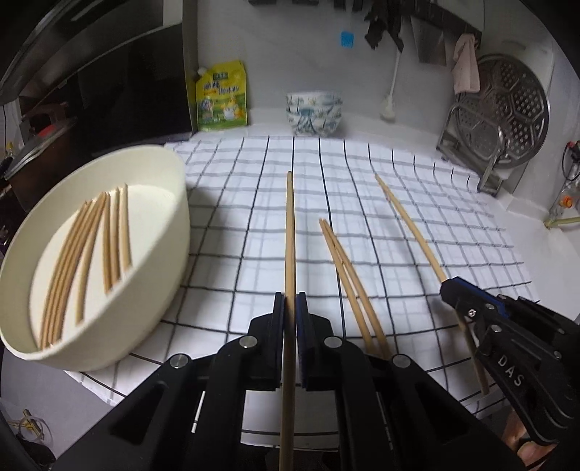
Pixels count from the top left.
**Estimate how far the point at (437, 239) lies from the point at (284, 157) in the physical scene.**
~27.4 cm.

**Is it more than 50 cm from the camera to the point at (437, 239)? (Y/N)**
N.

**depth of the point at (355, 293)**
~19.5 cm.

**Which has more distance from the camera: the point at (148, 367) or the point at (228, 74)?**
The point at (228, 74).

